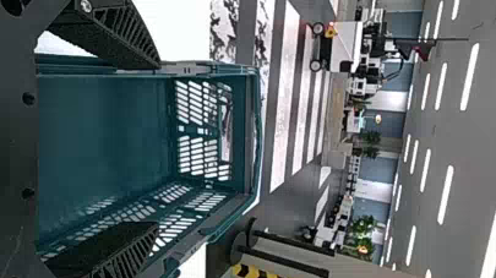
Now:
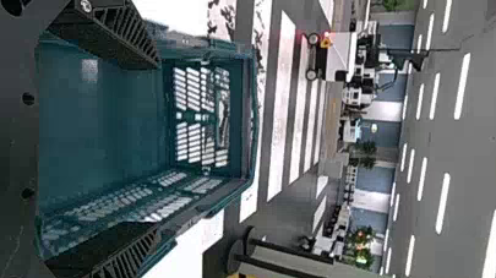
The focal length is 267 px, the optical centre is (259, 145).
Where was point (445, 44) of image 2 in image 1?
[453, 33]
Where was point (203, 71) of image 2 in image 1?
[206, 85]
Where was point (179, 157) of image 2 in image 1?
[182, 169]
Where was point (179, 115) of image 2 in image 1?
[181, 128]
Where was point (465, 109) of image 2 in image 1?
[472, 100]
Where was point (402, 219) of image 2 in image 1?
[404, 210]
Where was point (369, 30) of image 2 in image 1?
[375, 17]
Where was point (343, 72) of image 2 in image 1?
[348, 63]
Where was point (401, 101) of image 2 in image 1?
[406, 90]
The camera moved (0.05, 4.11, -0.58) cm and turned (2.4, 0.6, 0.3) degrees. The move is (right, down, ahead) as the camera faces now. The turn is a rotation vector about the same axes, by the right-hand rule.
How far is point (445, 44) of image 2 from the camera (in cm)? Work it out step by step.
In image 1: (453, 33)
Lens distortion: small
With the camera's turn undone = (453, 33) rotated by (-2.4, -0.6, -0.3) degrees = (445, 46)
Disparity in y = 46 - 44 = 2 px, too small to triangulate
Depth by eye: about 677.7 cm
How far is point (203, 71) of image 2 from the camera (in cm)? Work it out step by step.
In image 1: (206, 85)
Lens distortion: small
With the camera's turn undone = (206, 85) rotated by (-2.4, -0.6, -0.3) degrees = (203, 97)
Disparity in y = 97 - 71 = 26 px
Pixels from centre = 97 - 145 = -48 px
Depth = (focal length * move down - pixels from centre * move ahead) / disparity = (267 * 4.11 - (-48) * (-0.58)) / 26 = (1097.37 - 27.84) / 26 = 1069.53 / 26 = 41.1 cm
